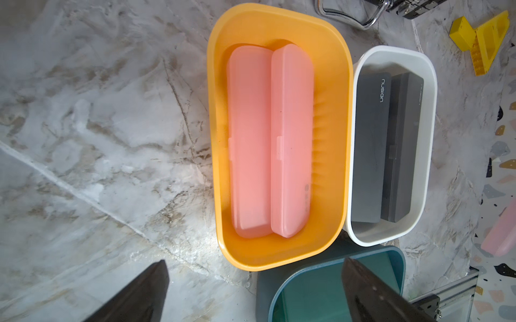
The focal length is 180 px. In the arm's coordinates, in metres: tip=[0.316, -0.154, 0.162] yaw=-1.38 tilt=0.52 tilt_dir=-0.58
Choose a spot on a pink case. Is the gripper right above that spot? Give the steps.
Pink case: pixel (290, 139)
Spot straight below the gripper: (222, 214)
Gap right in the picture ~ 0.090 m
Gap up in the picture ~ 0.068 m
Picture right, in the arm's axes = (cos(yaw), sin(yaw)) = (cos(-1.38), sin(-1.38)) = (0.190, -0.982)
Picture up, in the arm's axes = (-sin(yaw), cos(yaw)) = (0.982, 0.190)
Move = gap right * picture right + gap up * picture up = 0.090 * (0.190, -0.982) + 0.068 * (0.982, 0.190) = (0.084, -0.075) m
Goal = tip + move = (0.316, -0.154) + (0.084, -0.075) = (0.400, -0.229) m
Length of the move = sqrt(0.084**2 + (-0.075)**2) = 0.113 m
Lined up (within 0.02 m)? 0.113 >= 0.02, so no
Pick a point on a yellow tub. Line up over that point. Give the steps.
Yellow tub: pixel (332, 55)
Spot straight below the gripper: (222, 214)
Gap right in the picture ~ 0.135 m
Gap up in the picture ~ 0.161 m
Picture right, in the arm's axes = (cos(yaw), sin(yaw)) = (cos(-1.38), sin(-1.38)) = (0.190, -0.982)
Picture up, in the arm's axes = (-sin(yaw), cos(yaw)) = (0.982, 0.190)
Move = gap right * picture right + gap up * picture up = 0.135 * (0.190, -0.982) + 0.161 * (0.982, 0.190) = (0.184, -0.102) m
Goal = tip + move = (0.316, -0.154) + (0.184, -0.102) = (0.500, -0.256) m
Length of the move = sqrt(0.184**2 + (-0.102)**2) = 0.210 m
Lined up before the move (within 0.02 m)? 0.210 >= 0.02, so no
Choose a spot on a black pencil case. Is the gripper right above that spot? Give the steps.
Black pencil case: pixel (371, 145)
Spot straight below the gripper: (222, 214)
Gap right in the picture ~ 0.213 m
Gap up in the picture ~ 0.063 m
Picture right, in the arm's axes = (cos(yaw), sin(yaw)) = (cos(-1.38), sin(-1.38)) = (0.190, -0.982)
Picture up, in the arm's axes = (-sin(yaw), cos(yaw)) = (0.982, 0.190)
Move = gap right * picture right + gap up * picture up = 0.213 * (0.190, -0.982) + 0.063 * (0.982, 0.190) = (0.102, -0.197) m
Goal = tip + move = (0.316, -0.154) + (0.102, -0.197) = (0.418, -0.351) m
Length of the move = sqrt(0.102**2 + (-0.197)**2) = 0.222 m
Lined up (within 0.02 m)? 0.222 >= 0.02, so no
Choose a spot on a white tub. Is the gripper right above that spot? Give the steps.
White tub: pixel (430, 83)
Spot straight below the gripper: (222, 214)
Gap right in the picture ~ 0.307 m
Gap up in the picture ~ 0.146 m
Picture right, in the arm's axes = (cos(yaw), sin(yaw)) = (cos(-1.38), sin(-1.38)) = (0.190, -0.982)
Picture up, in the arm's axes = (-sin(yaw), cos(yaw)) = (0.982, 0.190)
Move = gap right * picture right + gap up * picture up = 0.307 * (0.190, -0.982) + 0.146 * (0.982, 0.190) = (0.202, -0.274) m
Goal = tip + move = (0.316, -0.154) + (0.202, -0.274) = (0.518, -0.428) m
Length of the move = sqrt(0.202**2 + (-0.274)**2) = 0.340 m
Lined up (within 0.02 m)? 0.340 >= 0.02, so no
